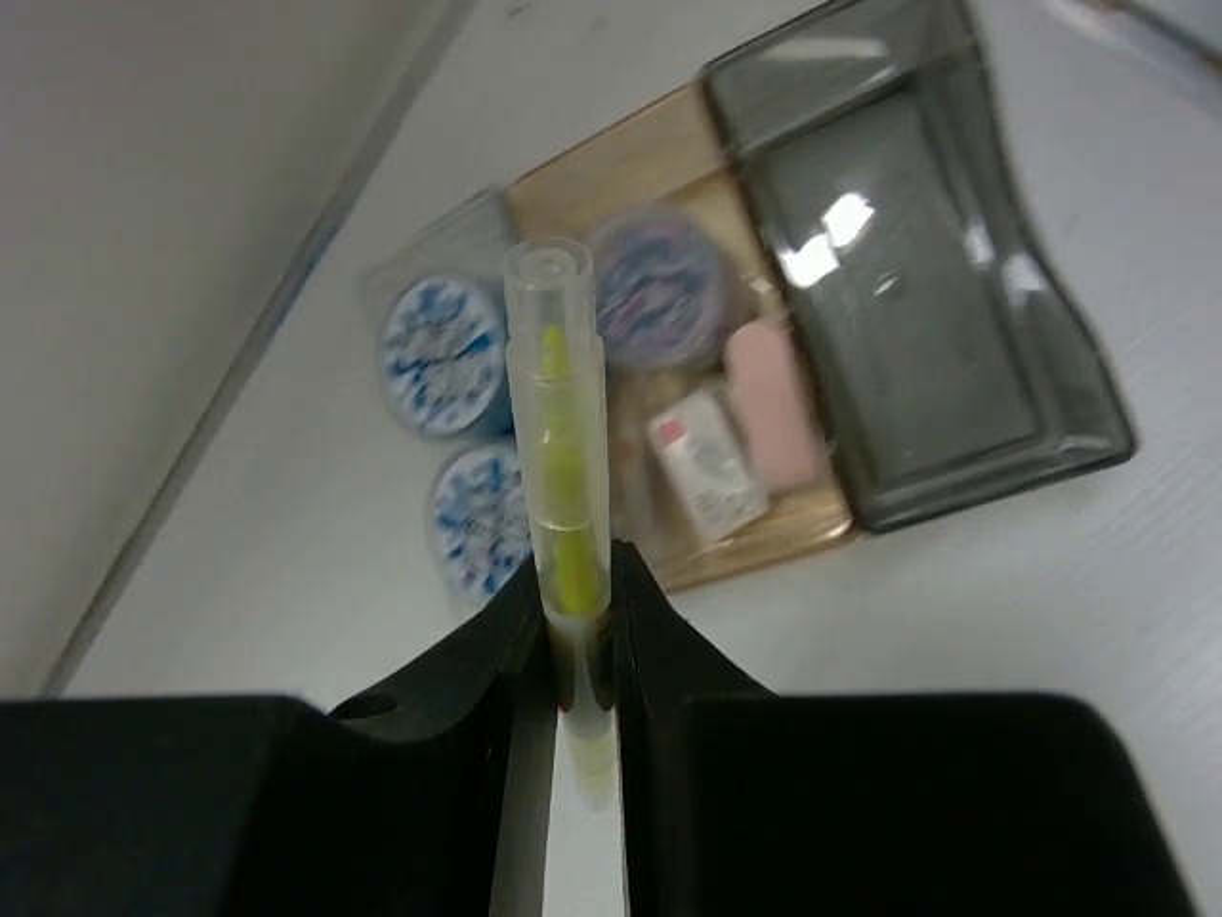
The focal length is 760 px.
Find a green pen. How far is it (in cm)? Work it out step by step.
Pixel: (554, 354)
Endpoints: (524, 484), (607, 476)
Size in pixels = √((607 - 524)² + (484 - 476)²) = 83 px
Real size ≈ 1.2 cm
Distance from the camera = focal length × real size / size in pixels = 760 × 1.2 / 83 = 11.0 cm
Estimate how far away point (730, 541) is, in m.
0.304
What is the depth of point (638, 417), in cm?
30.6
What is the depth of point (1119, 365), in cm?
26.2
